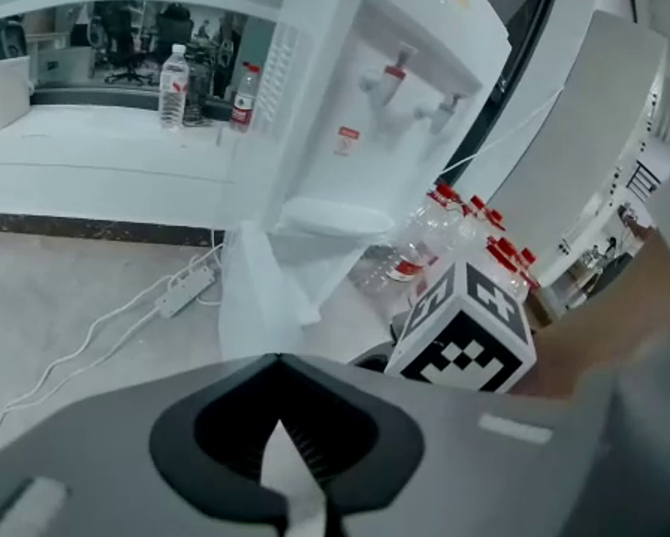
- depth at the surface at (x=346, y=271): 0.612 m
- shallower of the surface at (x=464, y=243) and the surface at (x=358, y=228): the surface at (x=358, y=228)
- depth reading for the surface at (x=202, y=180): 0.542 m
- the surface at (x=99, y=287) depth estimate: 0.434 m
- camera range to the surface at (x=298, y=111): 0.232 m
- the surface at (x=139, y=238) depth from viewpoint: 0.584 m
